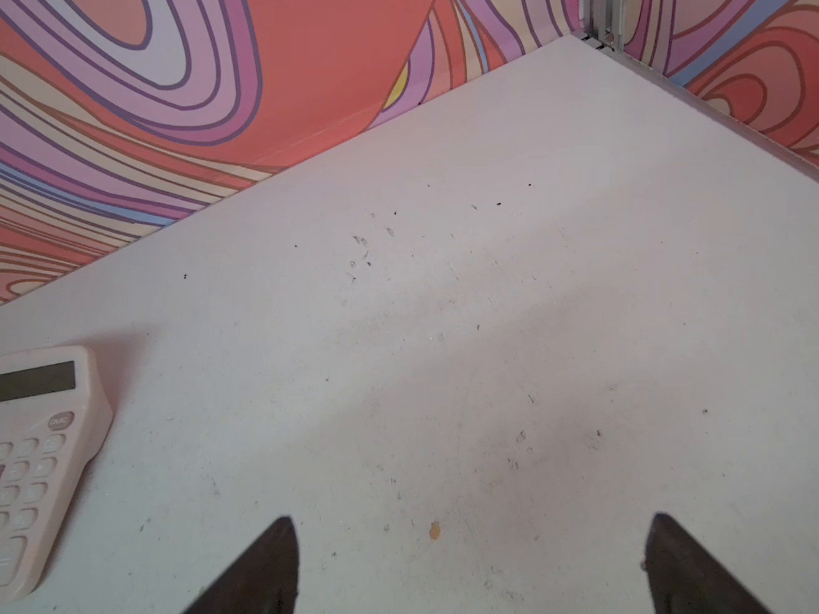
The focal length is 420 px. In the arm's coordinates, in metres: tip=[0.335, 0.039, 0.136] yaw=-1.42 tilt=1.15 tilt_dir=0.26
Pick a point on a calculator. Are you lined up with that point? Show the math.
Calculator: pixel (30, 416)
Where the gripper would land if lowered straight down: (528, 596)
Gap right in the image ≈ -0.330 m
Gap up in the image ≈ 0.105 m
Image right, in the arm's axes = (cos(yaw), sin(yaw)) = (cos(-1.42), sin(-1.42)) = (0.150, -0.989)
Image up, in the arm's axes = (-sin(yaw), cos(yaw)) = (0.989, 0.150)
Move = gap right × image right + gap up × image up = -0.330 × (0.150, -0.989) + 0.105 × (0.989, 0.150) = (0.054, 0.342) m
Target = tip + move = (0.335, 0.039) + (0.054, 0.342) = (0.389, 0.381) m
Length of the move = √(0.054² + 0.342²) = 0.346 m
Lined up (within 0.02 m)? 0.346 ≥ 0.02, so no
